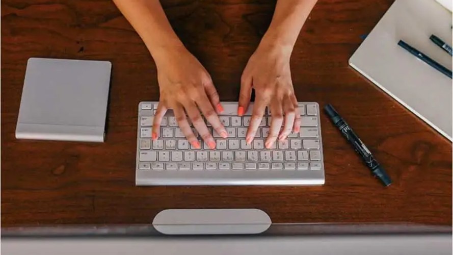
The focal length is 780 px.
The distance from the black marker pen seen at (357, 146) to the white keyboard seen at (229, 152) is 7.7 inches.
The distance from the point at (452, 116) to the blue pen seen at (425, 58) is 4.0 inches.
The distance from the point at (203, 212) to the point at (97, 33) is 13.4 inches.
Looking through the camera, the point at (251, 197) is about 45.3 inches away.
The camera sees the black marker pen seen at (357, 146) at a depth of 46.4 inches.
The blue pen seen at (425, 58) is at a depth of 48.6 inches.
